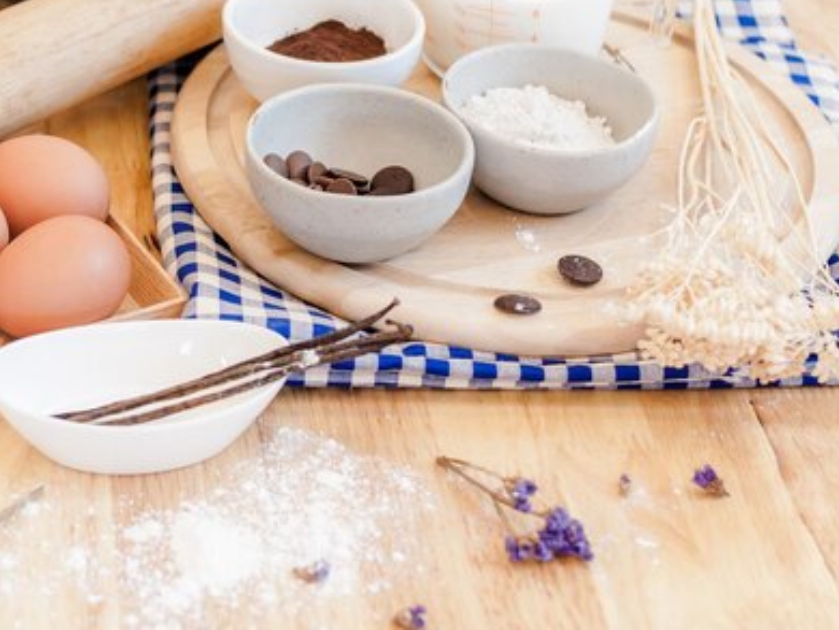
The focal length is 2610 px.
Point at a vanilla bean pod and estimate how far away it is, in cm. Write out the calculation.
Location: (231, 368)
Edges: (54, 416), (399, 304)
Span in pixels = √((399 - 54)² + (416 - 304)²) = 363 px
Physical span ≈ 13.2 cm
Distance = focal length · physical span / span in pixels = 2610 · 13.2 / 363 = 94.9 cm
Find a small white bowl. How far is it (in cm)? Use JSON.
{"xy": [123, 377], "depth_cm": 96.9}
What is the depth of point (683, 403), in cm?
99.0
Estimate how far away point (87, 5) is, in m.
1.110
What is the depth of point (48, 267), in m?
0.975
